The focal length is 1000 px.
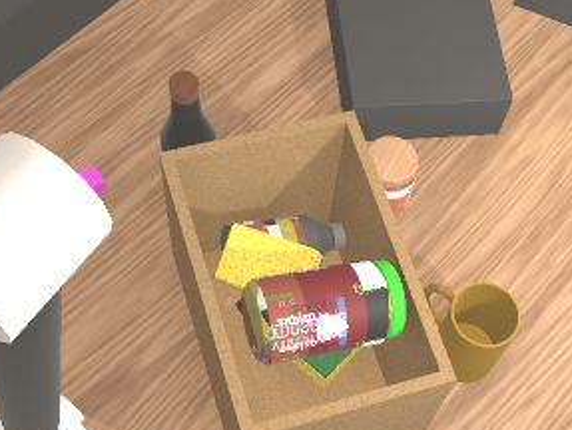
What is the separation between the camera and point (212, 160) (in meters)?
1.009

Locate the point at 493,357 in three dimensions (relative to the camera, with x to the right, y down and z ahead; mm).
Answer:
(222, 152, 1056)

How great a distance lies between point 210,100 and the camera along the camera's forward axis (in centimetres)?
128.8

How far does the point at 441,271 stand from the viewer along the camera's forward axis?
1190 millimetres

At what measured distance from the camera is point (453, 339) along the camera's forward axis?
105.1cm

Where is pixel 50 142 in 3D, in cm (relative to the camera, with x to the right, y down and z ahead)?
(-28.3, -8.6, 124.8)

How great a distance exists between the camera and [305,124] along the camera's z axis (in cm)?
101.6

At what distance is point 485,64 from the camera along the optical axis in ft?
4.063

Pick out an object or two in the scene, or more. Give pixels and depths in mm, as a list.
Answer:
- box [415,38]: 1251 mm
- jar [321,311]: 903 mm
- sponge [262,257]: 999 mm

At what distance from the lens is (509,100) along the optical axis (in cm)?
121.9

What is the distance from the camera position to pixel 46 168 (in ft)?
1.479

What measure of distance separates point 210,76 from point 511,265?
1.475ft
